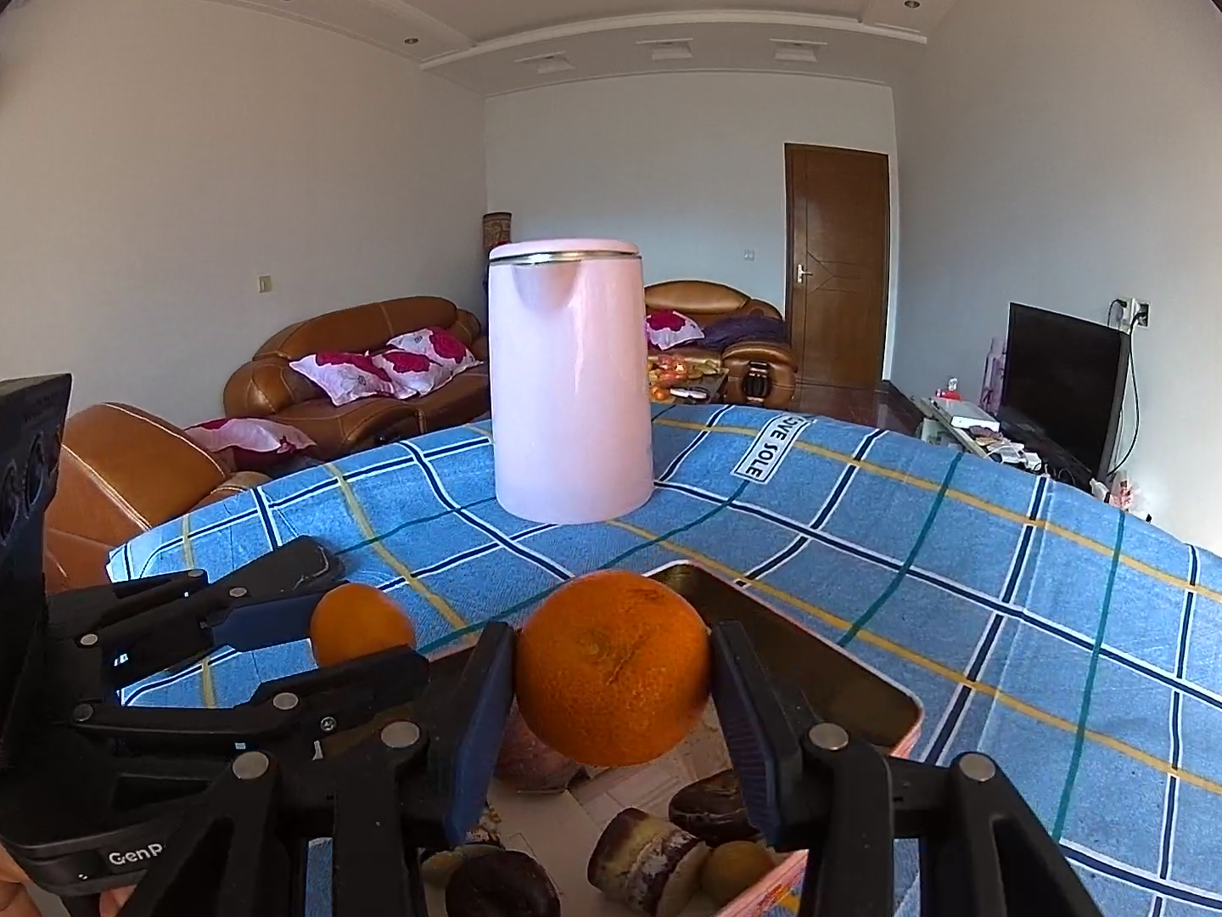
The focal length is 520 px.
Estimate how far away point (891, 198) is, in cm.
327.8
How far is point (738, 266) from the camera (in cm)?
383.4
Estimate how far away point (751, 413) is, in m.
0.483
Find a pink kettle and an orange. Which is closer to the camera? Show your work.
Pink kettle: pixel (568, 304), depth ≈ 34.7 cm
Orange: pixel (610, 660), depth ≈ 10.4 cm
Compare the depths: 10.4 < 34.7
Closer: orange
